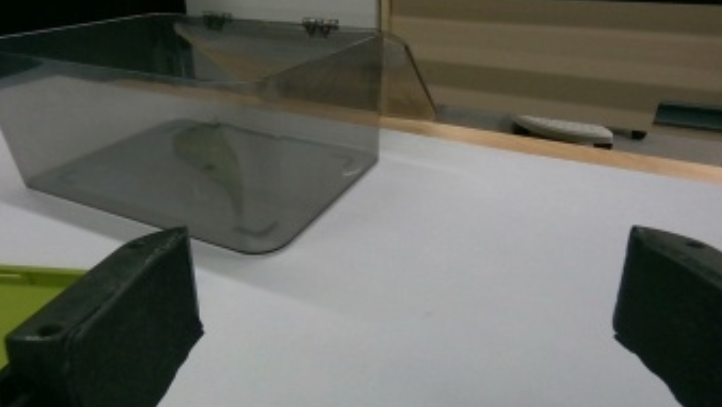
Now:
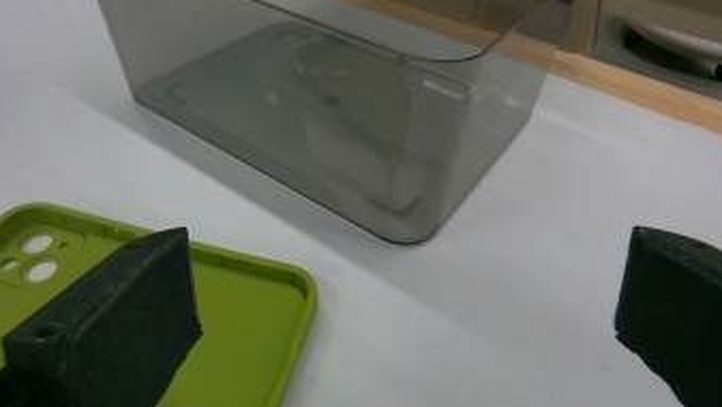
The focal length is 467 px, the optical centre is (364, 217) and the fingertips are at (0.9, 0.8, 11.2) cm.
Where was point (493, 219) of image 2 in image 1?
[344, 230]
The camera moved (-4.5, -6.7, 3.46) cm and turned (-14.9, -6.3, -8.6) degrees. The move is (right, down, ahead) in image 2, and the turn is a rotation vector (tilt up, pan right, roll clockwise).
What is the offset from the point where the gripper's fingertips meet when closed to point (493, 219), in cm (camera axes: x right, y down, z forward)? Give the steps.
In image 1: (344, 230)
Lens distortion: small
With the camera's turn undone = (344, 230) rotated by (14.9, 6.3, 8.6) degrees = (403, 108)
Disparity in y = 108 - 219 = -111 px
Pixels from centre = 108 - 217 = -109 px
Depth = (focal length * move down - pixels from centre * move ahead) / disparity = (467 * (-6.7) - (-109) * 3.46) / (-111) = (-3128.9 - (-377.14)) / (-111) = -2751.76 / (-111) = 24.8 cm
Right of the camera = (x - centre x) * depth / focal length = (493 - 364) * 24.8 / 467 = 6.9 cm
Down from the camera = (y - centre y) * depth / focal length = (219 - 217) * 24.8 / 467 = 0.1 cm
From the fingertips = (right, down, depth) - fingertips = (6.9, 0.1, 24.8) - (0.9, 0.8, 11.2) = (6.0, -0.7, 13.6) cm
Between the fingers? no
